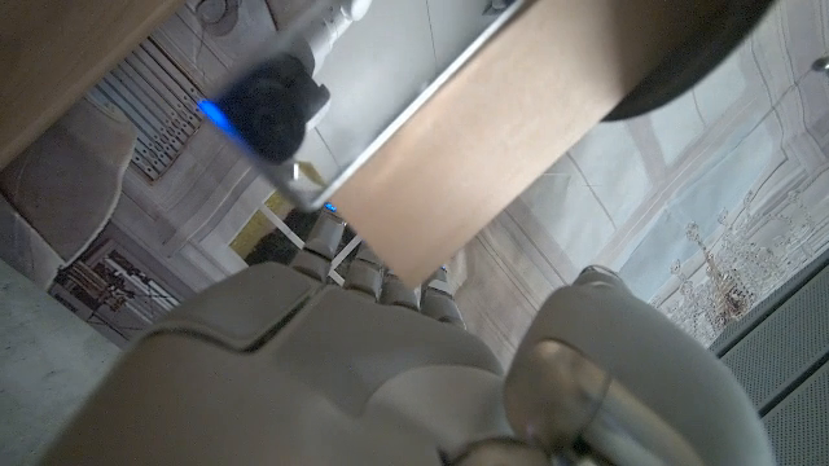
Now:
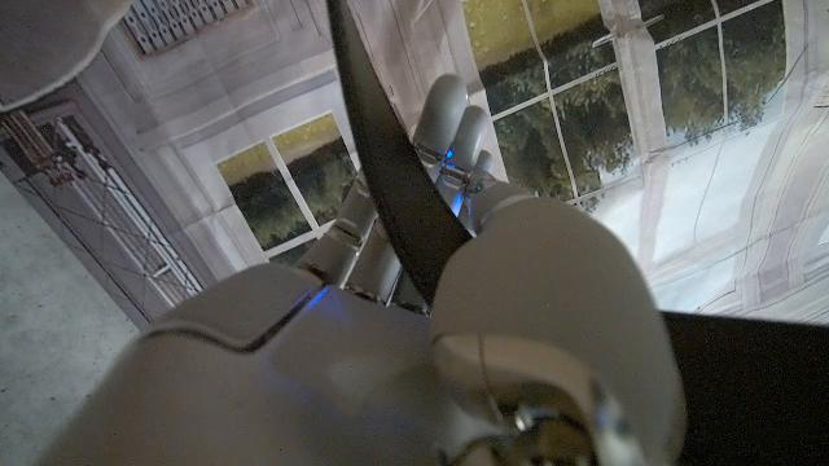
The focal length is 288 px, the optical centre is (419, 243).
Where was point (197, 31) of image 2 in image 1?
[184, 144]
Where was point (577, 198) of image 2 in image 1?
hidden
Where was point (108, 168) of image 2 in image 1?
[148, 281]
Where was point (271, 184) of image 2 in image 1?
[275, 243]
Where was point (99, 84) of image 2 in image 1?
[127, 217]
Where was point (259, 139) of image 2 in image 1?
[254, 208]
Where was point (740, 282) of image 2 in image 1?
[789, 147]
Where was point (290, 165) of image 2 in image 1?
[286, 219]
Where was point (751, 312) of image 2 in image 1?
[821, 175]
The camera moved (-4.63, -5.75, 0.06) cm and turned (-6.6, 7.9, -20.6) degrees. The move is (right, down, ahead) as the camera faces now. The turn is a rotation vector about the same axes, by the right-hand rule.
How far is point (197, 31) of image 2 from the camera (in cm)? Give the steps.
Match in image 1: (184, 144)
Lens distortion: small, but non-square pixels can throw off triangulation
Depth by eye ≈ 32.6 cm
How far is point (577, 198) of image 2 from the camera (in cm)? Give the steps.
Match in image 1: hidden, so can't triangulate
Depth by eye ≈ 37.8 cm
